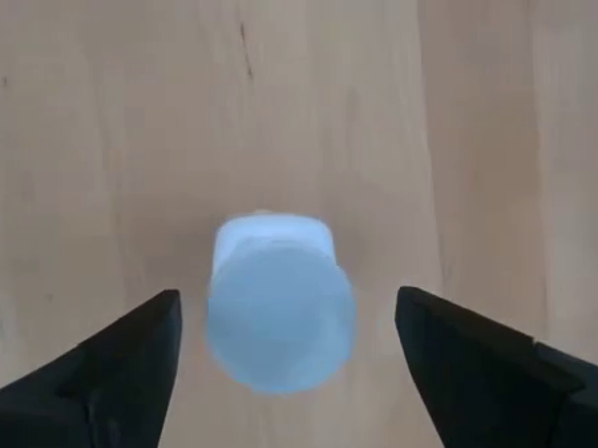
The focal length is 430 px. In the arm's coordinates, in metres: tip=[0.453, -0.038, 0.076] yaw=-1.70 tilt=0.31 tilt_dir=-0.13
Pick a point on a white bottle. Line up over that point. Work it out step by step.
White bottle: at (282, 299)
Where the gripper would land: (293, 311)
Gap right in the image: about -0.003 m
Gap up in the image: about 0.003 m
Image right, in the arm's axes = (cos(yaw), sin(yaw)) = (cos(-1.70), sin(-1.70)) = (-0.129, -0.992)
Image up, in the arm's axes = (-sin(yaw), cos(yaw)) = (0.992, -0.129)
Move = gap right * image right + gap up * image up = -0.003 * (-0.129, -0.992) + 0.003 * (0.992, -0.129) = (0.003, 0.003) m
New position = tip + move = (0.453, -0.038) + (0.003, 0.003) = (0.456, -0.035) m
Length of the move = sqrt(0.003^2 + 0.003^2) = 0.004 m
Lined up before moving (within 0.02 m)? 0.004 < 0.02, so yes
